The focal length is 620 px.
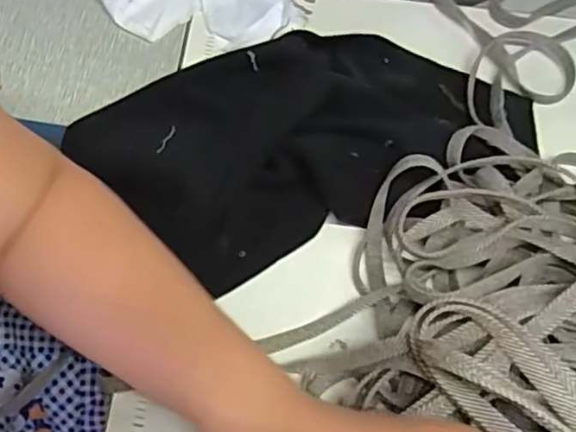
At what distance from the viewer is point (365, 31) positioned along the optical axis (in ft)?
1.86

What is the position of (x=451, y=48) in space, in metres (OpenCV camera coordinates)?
(0.139, -0.147, 0.578)

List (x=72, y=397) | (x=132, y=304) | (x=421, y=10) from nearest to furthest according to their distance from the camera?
(x=132, y=304) → (x=72, y=397) → (x=421, y=10)

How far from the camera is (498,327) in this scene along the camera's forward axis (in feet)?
1.24

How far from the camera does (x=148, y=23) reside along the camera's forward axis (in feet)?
1.81

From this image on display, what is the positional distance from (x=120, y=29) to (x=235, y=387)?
0.38 m

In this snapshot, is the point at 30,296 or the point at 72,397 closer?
the point at 30,296

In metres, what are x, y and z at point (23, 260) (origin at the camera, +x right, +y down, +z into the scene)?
(-0.146, 0.025, 0.327)

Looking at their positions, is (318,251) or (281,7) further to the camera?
(281,7)

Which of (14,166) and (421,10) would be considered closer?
(14,166)

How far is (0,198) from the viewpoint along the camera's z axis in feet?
1.08

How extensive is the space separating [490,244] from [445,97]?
0.16m

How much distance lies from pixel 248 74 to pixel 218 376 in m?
0.29

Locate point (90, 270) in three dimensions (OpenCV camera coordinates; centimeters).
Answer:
(-10.8, 3.0, 32.8)

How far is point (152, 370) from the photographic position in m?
0.31

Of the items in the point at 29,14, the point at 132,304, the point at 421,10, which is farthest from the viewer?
the point at 421,10

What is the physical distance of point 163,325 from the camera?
317 mm

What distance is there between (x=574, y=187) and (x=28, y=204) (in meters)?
0.38

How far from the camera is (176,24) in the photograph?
0.56m

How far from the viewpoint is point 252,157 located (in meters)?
0.47

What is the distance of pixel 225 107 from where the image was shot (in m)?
0.49

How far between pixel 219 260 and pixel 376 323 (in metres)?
0.12

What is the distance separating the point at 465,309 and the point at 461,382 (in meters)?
0.04
